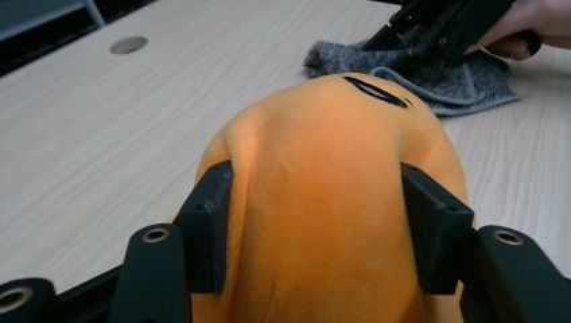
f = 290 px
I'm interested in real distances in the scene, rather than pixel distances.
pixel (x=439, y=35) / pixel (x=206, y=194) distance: 9.8in
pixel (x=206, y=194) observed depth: 3.0in
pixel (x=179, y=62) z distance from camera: 13.9in
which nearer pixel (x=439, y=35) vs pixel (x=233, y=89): Pixel (x=439, y=35)
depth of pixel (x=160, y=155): 10.0in
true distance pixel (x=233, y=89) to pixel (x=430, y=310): 10.7in
